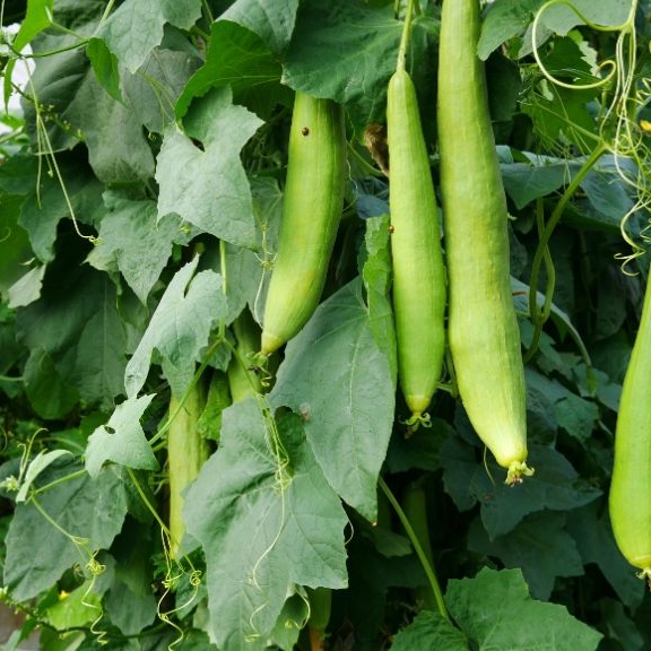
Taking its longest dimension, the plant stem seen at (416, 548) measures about 0.15 m.
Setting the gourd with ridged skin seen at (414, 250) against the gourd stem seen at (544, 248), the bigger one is the gourd with ridged skin.
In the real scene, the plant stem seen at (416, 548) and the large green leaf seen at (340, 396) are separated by 0.29 m, point to point.
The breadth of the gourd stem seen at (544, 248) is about 0.01 m.
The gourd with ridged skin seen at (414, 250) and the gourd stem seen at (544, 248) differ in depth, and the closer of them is the gourd with ridged skin.
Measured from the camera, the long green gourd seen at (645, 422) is 1.18 m away.
